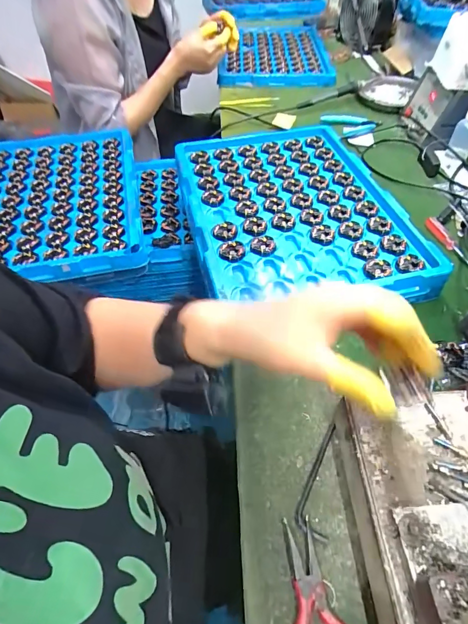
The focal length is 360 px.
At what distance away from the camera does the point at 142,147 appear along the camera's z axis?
95.5 cm

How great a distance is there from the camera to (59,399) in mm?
255

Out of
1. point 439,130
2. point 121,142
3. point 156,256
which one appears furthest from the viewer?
point 121,142

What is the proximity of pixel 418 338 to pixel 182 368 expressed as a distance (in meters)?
0.19

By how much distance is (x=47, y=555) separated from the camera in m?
0.20

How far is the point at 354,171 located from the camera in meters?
0.56

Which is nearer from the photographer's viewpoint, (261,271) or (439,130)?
(261,271)

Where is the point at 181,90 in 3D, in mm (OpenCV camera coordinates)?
(-156, -656, 1070)

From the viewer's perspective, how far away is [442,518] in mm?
234

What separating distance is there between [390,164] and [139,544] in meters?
0.67

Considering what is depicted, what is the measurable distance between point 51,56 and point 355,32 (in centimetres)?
81.8

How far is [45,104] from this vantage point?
2336mm

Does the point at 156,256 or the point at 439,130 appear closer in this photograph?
the point at 156,256

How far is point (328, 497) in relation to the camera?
0.30 metres

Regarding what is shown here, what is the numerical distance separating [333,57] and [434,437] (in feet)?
3.60

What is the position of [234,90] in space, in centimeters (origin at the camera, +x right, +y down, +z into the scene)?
(0.2, -52.7, 85.9)

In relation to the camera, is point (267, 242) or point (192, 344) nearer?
point (192, 344)

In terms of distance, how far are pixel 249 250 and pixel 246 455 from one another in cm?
23.7

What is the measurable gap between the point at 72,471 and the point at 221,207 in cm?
38.3

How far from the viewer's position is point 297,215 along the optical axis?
48.6cm

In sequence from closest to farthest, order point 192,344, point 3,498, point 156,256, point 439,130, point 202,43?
point 3,498
point 192,344
point 156,256
point 439,130
point 202,43

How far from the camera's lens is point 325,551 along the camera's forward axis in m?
0.27

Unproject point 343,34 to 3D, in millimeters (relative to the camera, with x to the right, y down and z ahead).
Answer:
(339, -862, 1121)
